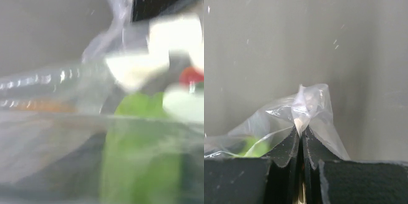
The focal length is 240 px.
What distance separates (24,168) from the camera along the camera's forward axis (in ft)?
0.584

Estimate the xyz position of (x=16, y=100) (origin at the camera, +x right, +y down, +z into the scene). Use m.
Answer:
(-0.068, -0.001, 0.208)

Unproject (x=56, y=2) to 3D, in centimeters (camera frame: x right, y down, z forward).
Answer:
(-4.5, -10.1, 25.9)

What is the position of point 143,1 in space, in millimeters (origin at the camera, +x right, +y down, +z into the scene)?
(27, -66, 156)

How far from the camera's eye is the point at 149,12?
155 mm

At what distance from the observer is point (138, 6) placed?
0.534ft

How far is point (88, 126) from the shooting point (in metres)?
0.183

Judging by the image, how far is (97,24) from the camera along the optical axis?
0.775 feet

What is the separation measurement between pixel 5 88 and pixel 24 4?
10.2cm

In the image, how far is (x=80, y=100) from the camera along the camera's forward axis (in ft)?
0.648

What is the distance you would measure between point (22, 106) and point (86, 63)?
6.2 cm

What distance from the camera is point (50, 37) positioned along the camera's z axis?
0.774 feet

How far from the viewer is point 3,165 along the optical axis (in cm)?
18.2

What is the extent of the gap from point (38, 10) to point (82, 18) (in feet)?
0.159

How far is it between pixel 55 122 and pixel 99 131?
37 millimetres

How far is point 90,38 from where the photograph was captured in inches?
9.01
